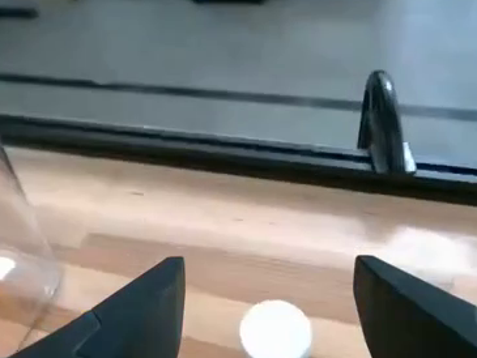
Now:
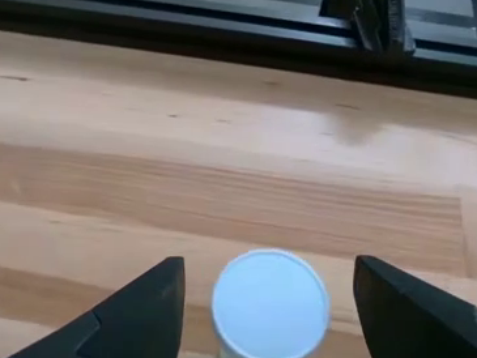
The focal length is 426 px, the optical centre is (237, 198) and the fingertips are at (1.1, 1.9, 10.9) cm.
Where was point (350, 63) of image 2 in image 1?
[371, 181]
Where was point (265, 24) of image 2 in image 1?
[305, 155]
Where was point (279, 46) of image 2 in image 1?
[313, 170]
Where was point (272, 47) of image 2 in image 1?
[310, 171]
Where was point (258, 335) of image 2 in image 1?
[270, 346]
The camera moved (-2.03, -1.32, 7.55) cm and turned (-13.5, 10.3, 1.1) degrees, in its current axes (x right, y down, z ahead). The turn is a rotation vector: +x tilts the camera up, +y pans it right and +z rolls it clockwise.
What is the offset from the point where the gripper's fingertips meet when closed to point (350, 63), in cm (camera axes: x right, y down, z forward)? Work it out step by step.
Same point in image 1: (371, 181)
Lens distortion: small
Corrected for the turn = (371, 181) rotated by (13.5, -10.3, -1.1) degrees = (292, 78)
Shift in x = 292 − 350 = -58 px
Pixels from centre = 292 − 237 = 55 px
Depth = (focal length × move right − pixels from centre × move ahead) ÷ shift = (426 × (-2.03) − 55 × 7.55) ÷ (-58) = (-864.78 − 415.25) ÷ (-58) = -1280.03 ÷ (-58) = 22.1 cm
Right of the camera = (x − centre x) × depth ÷ focal length = (350 − 237) × 22.1 ÷ 426 = 5.9 cm
Down from the camera = (y − centre y) × depth ÷ focal length = (63 − 198) × 22.1 ÷ 426 = -7.0 cm
Offset = (right, down, depth) − fingertips = (5.9, -7.0, 22.1) − (1.1, 1.9, 10.9) = (4.8, -8.9, 11.2) cm
Between the fingers? no
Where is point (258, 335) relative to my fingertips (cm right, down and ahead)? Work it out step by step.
Same point in image 1: (270, 346)
Lens distortion: small
Corrected for the turn = (270, 346) rotated by (13.5, -10.3, -1.1) degrees = (195, 240)
Shift in y = 240 − 335 = -95 px
Pixels from centre = 240 − 198 = 42 px
Depth = (focal length × move down − pixels from centre × move ahead) ÷ shift = (426 × (-1.32) − 42 × 7.55) ÷ (-95) = (-562.32 − 317.1) ÷ (-95) = -879.42 ÷ (-95) = 9.3 cm
Right of the camera = (x − centre x) × depth ÷ focal length = (258 − 237) × 9.3 ÷ 426 = 0.5 cm
Down from the camera = (y − centre y) × depth ÷ focal length = (335 − 198) × 9.3 ÷ 426 = 3.0 cm
Offset = (right, down, depth) − fingertips = (0.5, 3.0, 9.3) − (1.1, 1.9, 10.9) = (-0.6, 1.1, -1.6) cm
Between the fingers? yes
